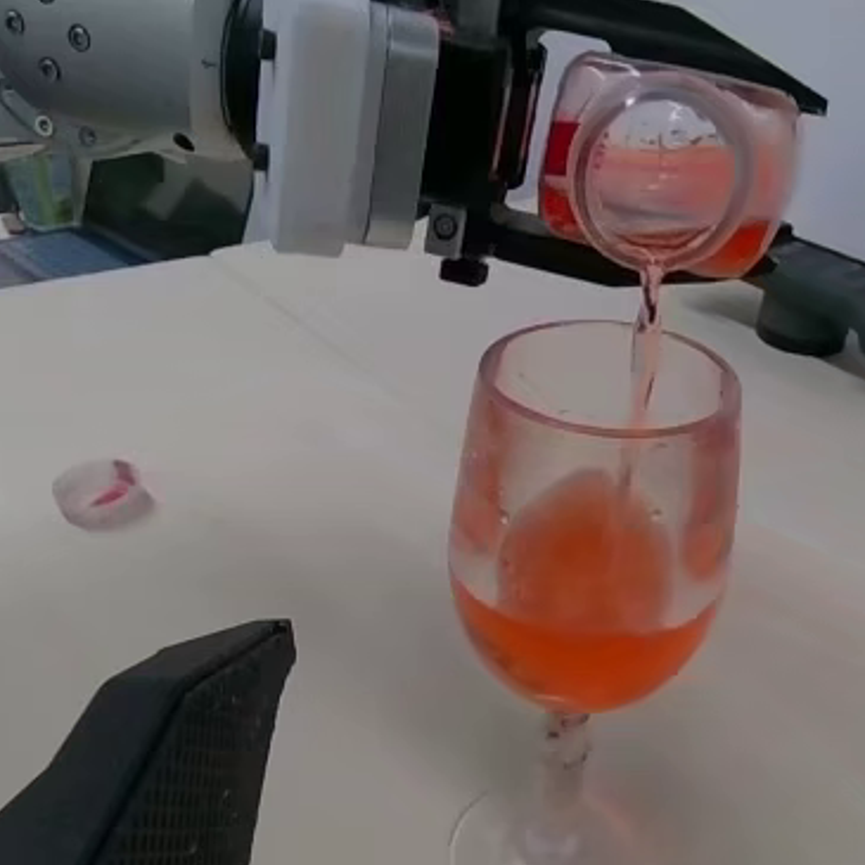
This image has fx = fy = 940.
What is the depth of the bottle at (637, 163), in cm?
20.6
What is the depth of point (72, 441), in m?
0.49
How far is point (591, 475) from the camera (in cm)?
20.2
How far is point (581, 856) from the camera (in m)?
0.30
